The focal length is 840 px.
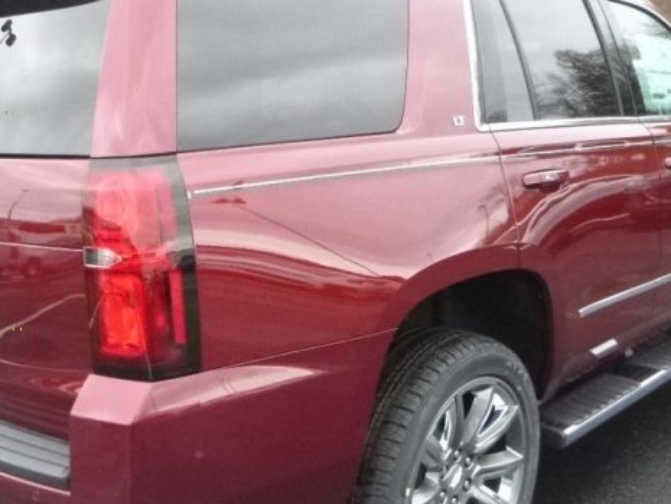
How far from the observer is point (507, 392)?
261cm

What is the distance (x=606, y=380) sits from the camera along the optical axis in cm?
334

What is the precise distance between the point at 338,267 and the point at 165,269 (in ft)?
1.49

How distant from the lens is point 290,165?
2.00 metres

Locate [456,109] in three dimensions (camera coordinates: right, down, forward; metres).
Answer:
(0.36, -0.42, 2.51)

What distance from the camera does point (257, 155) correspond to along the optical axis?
1947 millimetres

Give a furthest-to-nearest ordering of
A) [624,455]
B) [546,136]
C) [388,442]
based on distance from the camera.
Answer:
[624,455]
[546,136]
[388,442]

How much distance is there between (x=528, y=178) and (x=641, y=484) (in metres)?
1.40

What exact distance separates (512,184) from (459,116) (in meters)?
0.27

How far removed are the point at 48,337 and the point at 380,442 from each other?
90cm

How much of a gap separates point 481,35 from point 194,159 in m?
1.26

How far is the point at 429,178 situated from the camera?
2.30 metres

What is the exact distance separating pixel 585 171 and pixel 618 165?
0.84 ft

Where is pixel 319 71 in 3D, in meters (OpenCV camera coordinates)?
(-0.04, -0.47, 2.18)

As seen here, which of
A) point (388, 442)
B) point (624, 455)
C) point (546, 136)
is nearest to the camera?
point (388, 442)

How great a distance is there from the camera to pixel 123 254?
1.75 m

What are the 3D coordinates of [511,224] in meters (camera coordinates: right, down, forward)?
(0.53, -0.08, 2.55)

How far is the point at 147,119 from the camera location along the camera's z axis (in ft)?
5.90

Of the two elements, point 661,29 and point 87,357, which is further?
point 661,29

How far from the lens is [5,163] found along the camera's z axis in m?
1.96

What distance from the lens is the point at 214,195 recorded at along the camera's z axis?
5.99 ft

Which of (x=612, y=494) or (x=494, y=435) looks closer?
(x=494, y=435)
